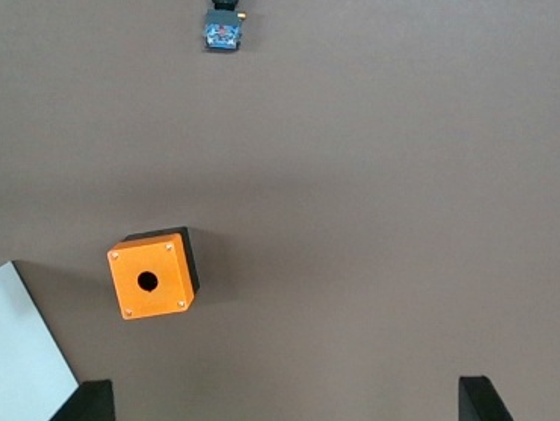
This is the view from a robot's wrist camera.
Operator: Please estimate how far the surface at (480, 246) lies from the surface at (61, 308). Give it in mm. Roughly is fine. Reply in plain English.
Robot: Around 496 mm.
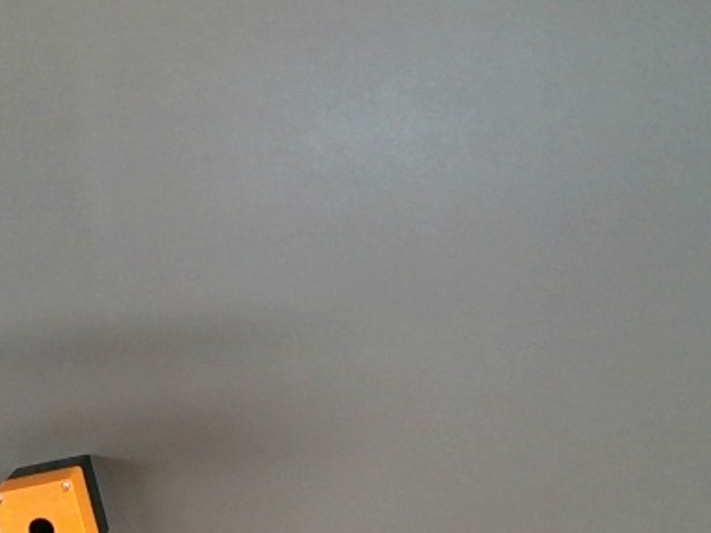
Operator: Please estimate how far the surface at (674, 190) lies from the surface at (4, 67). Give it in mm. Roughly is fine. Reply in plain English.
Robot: Around 583 mm.
